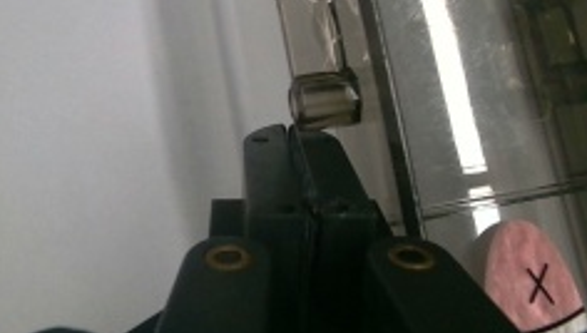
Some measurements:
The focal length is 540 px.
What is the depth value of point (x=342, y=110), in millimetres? Point (x=342, y=110) sits about 85 mm away.
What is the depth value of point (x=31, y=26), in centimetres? Depth: 12.9 cm.
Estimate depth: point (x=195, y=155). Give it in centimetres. Somewhere near 13.5 cm.
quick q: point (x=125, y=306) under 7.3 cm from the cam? No
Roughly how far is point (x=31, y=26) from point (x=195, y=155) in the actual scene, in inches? Somewhere around 2.1 in.
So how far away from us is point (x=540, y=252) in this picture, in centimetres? Roughly 11.1 cm.
